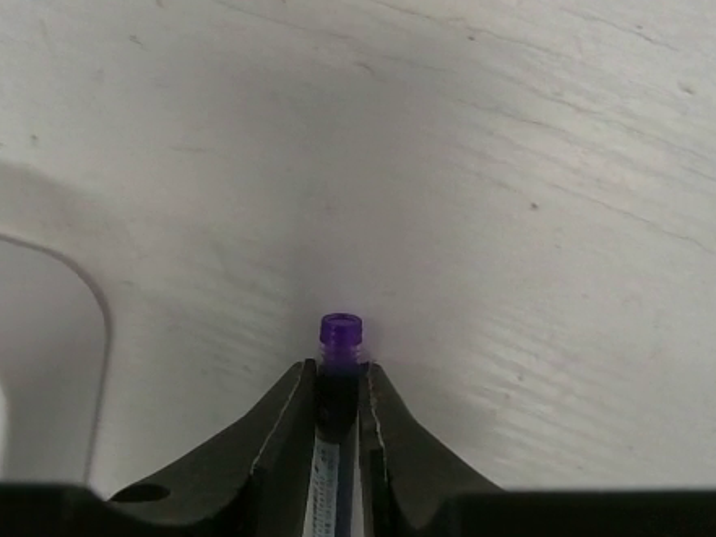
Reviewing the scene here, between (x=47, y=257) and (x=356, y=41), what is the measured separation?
0.268 feet

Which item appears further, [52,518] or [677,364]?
[677,364]

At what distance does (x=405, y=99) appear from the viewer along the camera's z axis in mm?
133

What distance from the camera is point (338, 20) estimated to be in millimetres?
130

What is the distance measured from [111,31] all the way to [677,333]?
0.138 meters

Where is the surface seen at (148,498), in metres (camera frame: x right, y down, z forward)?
(-0.024, 0.026, 0.071)

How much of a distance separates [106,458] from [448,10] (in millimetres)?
131

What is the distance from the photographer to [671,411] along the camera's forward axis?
145 mm

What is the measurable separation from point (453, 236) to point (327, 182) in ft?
0.097

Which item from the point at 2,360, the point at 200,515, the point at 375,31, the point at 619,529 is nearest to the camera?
the point at 619,529

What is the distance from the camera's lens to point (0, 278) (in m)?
0.125

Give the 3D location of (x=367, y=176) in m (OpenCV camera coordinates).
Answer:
(0.002, -0.020, 0.137)

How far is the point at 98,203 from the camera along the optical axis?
0.142 meters

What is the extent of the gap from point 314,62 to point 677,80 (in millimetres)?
74

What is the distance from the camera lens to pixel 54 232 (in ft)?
0.473

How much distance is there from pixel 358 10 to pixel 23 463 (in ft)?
0.355

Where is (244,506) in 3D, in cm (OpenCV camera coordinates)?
(-1.3, 2.7, 7.1)

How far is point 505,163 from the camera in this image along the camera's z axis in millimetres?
135

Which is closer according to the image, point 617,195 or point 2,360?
point 2,360

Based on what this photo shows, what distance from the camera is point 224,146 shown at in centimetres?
13.8

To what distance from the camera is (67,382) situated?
127 mm

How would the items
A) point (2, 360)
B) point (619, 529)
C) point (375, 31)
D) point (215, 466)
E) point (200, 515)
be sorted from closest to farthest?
point (619, 529) < point (200, 515) < point (215, 466) < point (2, 360) < point (375, 31)

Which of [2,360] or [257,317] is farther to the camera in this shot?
[257,317]
